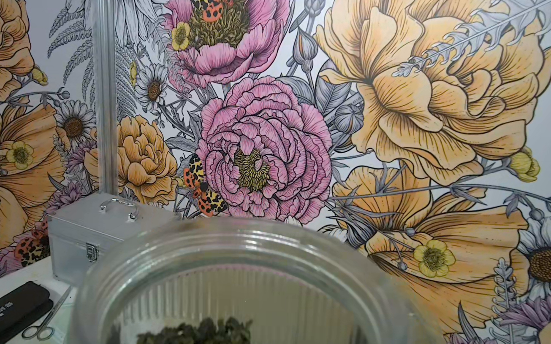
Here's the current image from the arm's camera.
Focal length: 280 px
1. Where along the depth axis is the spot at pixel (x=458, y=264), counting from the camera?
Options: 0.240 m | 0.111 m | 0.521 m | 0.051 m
0.521 m
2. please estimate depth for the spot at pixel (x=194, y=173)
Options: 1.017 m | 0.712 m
0.712 m
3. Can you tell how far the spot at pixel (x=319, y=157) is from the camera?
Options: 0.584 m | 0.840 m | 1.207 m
0.584 m
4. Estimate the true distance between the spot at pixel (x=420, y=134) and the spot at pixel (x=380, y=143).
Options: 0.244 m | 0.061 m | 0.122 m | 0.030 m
0.061 m
